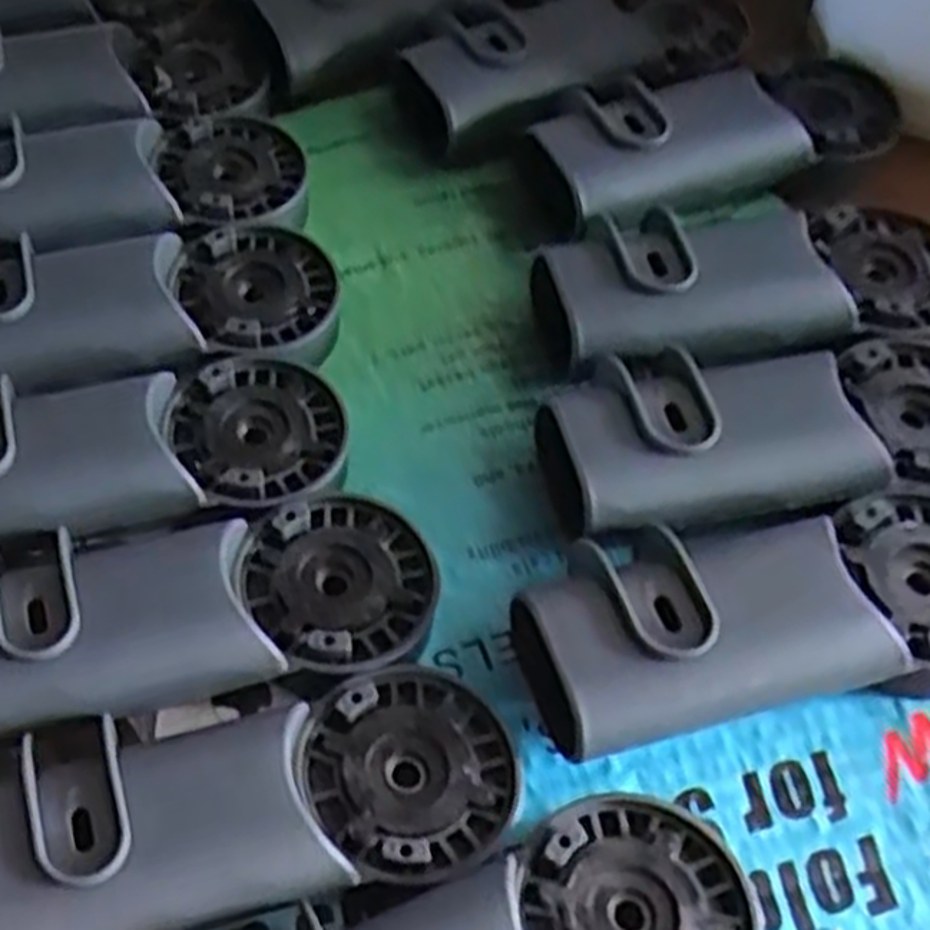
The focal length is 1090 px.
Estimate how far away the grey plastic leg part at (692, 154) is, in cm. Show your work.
Edge pixels: (531, 176), (889, 96)
Real size ~ 15.0 cm
Size in pixels = sqrt((889 - 531)**2 + (176 - 96)**2) = 367 px
Distance from the camera = focal length * real size / size in pixels = 1090 * 15.0 / 367 = 44.6 cm
